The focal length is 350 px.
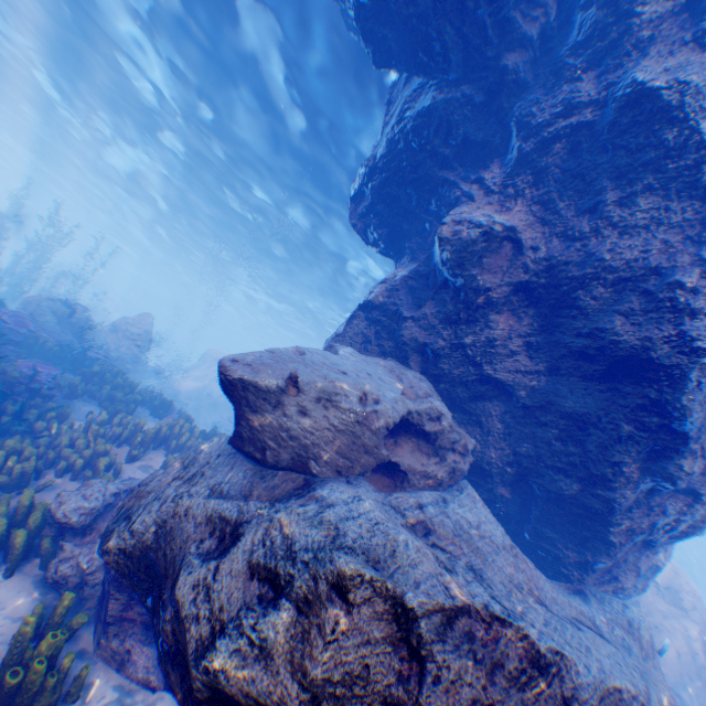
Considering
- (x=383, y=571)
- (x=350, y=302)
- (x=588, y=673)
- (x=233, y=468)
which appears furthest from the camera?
(x=350, y=302)

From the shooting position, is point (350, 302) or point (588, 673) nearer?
point (588, 673)

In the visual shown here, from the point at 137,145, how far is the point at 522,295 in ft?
78.1

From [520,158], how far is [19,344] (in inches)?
509

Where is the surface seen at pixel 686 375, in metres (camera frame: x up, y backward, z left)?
(-0.28, -4.39, -4.15)

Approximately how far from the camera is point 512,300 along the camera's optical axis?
5742 millimetres

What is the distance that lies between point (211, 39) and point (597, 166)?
489 inches

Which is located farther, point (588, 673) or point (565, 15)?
point (565, 15)

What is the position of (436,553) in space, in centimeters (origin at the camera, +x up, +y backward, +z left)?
(-193, -340, -80)

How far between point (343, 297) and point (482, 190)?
19.8 metres

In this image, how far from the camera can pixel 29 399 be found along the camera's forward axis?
7668 millimetres

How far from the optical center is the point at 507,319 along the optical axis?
586 centimetres

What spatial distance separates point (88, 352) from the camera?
12031mm

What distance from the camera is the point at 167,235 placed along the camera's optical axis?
34.4m

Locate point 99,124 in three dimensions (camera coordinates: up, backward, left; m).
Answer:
(13.19, -20.34, 14.59)

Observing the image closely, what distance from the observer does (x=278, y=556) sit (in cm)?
284

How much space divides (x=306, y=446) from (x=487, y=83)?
6.33m

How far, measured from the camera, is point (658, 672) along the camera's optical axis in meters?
4.59

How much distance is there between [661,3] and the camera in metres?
4.65

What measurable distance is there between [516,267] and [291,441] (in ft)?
14.1

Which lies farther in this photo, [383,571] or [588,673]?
[588,673]

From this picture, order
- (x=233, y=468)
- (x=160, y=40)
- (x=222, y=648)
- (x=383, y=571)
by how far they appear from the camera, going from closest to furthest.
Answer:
(x=222, y=648)
(x=383, y=571)
(x=233, y=468)
(x=160, y=40)

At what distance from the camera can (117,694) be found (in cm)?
397
